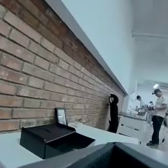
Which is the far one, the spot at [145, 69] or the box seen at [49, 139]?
spot at [145, 69]
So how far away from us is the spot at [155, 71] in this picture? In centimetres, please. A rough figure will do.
318
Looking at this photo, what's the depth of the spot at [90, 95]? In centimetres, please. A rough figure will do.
132
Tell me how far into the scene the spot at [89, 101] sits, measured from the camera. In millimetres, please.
1315
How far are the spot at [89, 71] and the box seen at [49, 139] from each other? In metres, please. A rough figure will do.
0.88
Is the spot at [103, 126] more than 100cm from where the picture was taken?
Yes.
